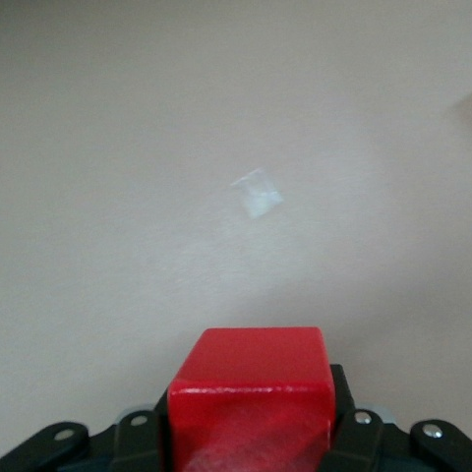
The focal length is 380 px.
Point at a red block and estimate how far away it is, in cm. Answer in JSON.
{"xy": [252, 397], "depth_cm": 10.8}
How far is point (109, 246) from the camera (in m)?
0.257
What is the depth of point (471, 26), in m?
0.303
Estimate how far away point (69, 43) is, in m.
0.278
